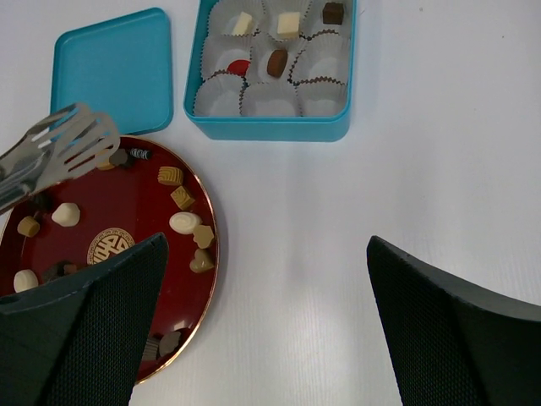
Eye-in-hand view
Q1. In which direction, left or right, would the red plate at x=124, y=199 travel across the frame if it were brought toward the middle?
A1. Right.

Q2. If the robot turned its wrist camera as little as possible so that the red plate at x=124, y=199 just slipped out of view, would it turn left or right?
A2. Right.

